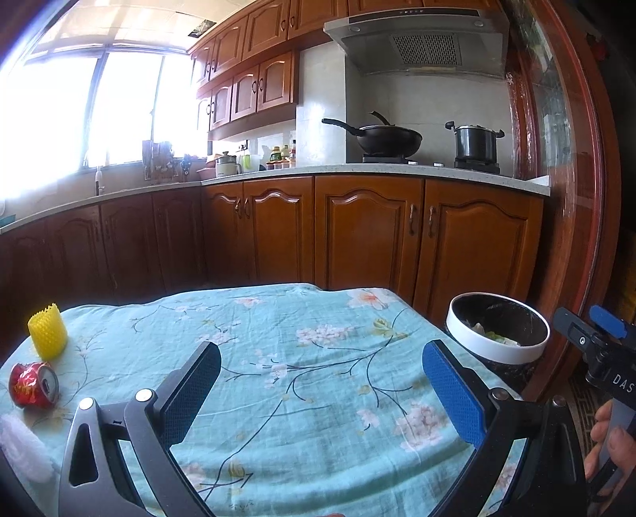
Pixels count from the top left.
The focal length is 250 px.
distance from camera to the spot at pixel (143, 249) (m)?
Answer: About 1.185 m
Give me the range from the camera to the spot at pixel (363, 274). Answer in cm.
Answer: About 101.4 cm
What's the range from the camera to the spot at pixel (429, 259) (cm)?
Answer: About 85.4 cm
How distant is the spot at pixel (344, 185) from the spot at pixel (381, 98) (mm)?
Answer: About 819 mm
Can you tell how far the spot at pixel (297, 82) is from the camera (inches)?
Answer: About 46.9 in
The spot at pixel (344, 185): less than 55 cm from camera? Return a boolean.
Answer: False
